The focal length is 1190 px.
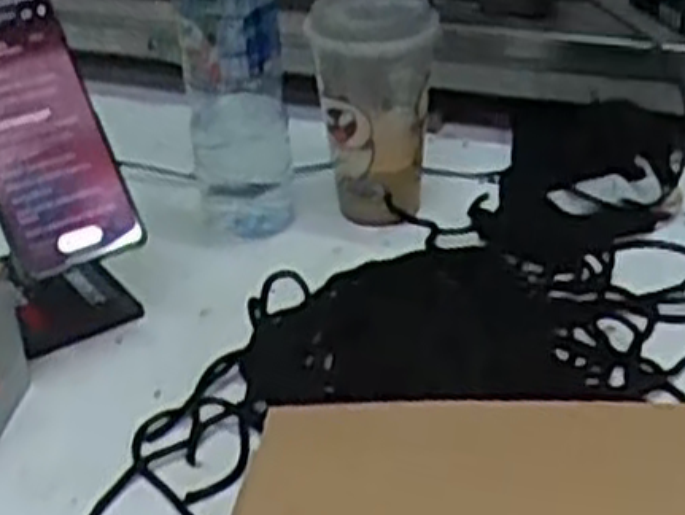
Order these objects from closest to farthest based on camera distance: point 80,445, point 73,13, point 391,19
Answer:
point 80,445, point 391,19, point 73,13

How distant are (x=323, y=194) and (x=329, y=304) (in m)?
0.179

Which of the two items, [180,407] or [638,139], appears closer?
[180,407]

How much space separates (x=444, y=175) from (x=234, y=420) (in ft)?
0.997

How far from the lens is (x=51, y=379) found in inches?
27.20

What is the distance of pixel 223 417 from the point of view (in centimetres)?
64.5

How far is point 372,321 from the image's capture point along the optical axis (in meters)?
0.693

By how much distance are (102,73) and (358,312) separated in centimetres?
48.4

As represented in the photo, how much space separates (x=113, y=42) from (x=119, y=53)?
1.2 centimetres

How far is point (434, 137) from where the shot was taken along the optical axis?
3.071 feet

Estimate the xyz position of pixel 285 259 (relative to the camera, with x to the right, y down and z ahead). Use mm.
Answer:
(-37, 2, 775)

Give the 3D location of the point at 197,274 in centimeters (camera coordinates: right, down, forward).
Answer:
(-9.3, 1.1, 77.4)

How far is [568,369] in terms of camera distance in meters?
0.663

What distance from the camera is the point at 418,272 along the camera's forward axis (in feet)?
2.445

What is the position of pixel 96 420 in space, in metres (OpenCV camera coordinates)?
(-0.135, 0.089, 0.656)

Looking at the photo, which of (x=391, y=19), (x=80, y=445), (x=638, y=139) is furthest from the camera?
(x=638, y=139)

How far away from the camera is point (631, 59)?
81.9 centimetres

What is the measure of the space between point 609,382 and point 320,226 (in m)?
0.260

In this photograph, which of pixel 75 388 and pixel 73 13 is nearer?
pixel 75 388

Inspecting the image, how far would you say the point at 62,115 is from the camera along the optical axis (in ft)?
2.257

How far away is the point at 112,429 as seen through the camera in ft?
2.132

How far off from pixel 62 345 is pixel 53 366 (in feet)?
0.075

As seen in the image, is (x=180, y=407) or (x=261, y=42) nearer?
(x=180, y=407)
